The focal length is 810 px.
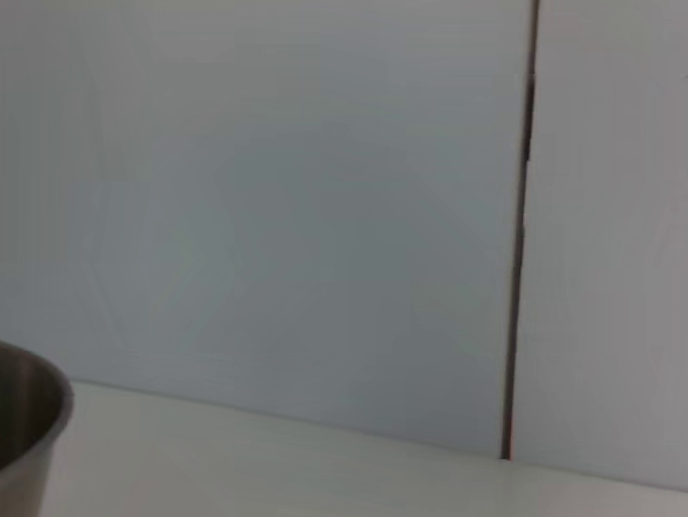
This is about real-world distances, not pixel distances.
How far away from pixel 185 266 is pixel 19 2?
8.15 inches

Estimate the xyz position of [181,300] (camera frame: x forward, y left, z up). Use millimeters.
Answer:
(522, 105, -27)

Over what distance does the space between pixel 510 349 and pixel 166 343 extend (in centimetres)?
22.2

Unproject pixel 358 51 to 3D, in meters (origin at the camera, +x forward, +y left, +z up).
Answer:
(0.460, -0.008, 0.117)

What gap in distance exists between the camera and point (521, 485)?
436 mm

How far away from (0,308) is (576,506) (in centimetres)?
40.0

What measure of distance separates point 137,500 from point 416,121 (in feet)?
0.80

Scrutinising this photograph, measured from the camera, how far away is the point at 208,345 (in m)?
0.52

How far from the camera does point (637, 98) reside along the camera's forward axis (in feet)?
1.36

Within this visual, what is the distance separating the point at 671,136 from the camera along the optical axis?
1.353 feet

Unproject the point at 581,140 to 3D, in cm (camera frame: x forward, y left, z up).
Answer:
(42.7, -12.4, 6.2)

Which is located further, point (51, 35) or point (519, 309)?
point (51, 35)

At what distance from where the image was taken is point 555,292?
442mm

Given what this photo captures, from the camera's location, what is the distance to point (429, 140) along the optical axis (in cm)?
45.3

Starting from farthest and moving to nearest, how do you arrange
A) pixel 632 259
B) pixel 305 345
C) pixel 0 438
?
1. pixel 305 345
2. pixel 632 259
3. pixel 0 438

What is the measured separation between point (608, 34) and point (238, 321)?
27.0 cm

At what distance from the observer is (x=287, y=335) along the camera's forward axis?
501mm

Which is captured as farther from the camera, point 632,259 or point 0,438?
point 632,259

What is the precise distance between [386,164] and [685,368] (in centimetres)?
19.1

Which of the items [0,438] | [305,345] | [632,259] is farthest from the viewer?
[305,345]

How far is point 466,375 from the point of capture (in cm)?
46.6

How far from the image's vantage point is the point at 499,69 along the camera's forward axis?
0.43 meters
